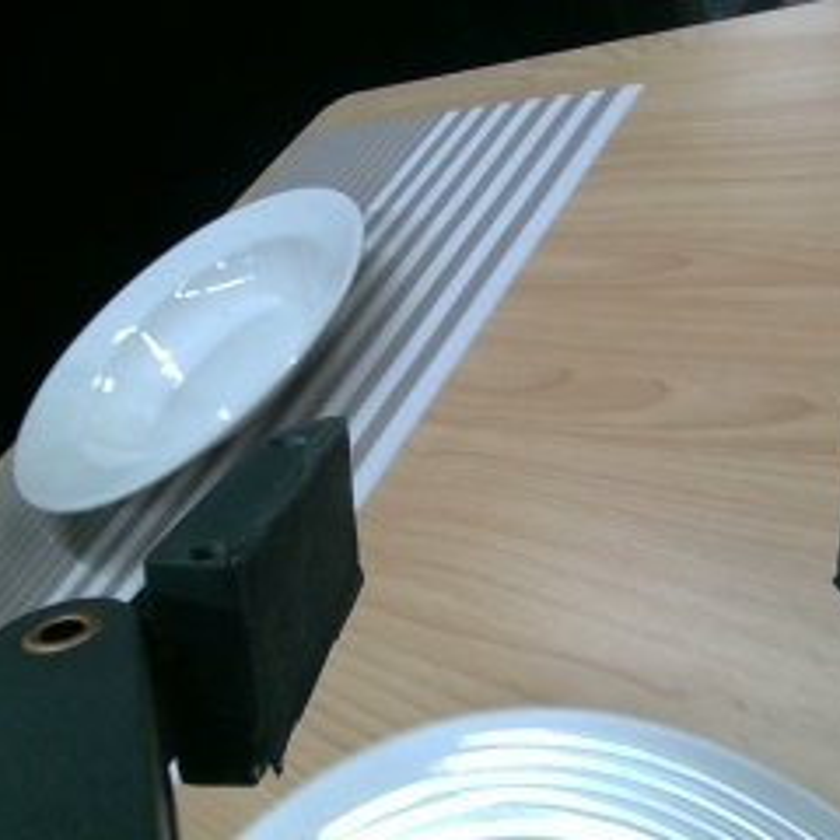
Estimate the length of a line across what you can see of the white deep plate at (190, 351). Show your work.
Actual size ≈ 20.6 cm
Opposite edges: (23, 499), (353, 201)
Size in pixels = √((353 - 23)² + (499 - 201)²) = 445 px
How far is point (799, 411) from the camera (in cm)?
23.1
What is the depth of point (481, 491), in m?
0.27
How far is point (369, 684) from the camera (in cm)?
23.9
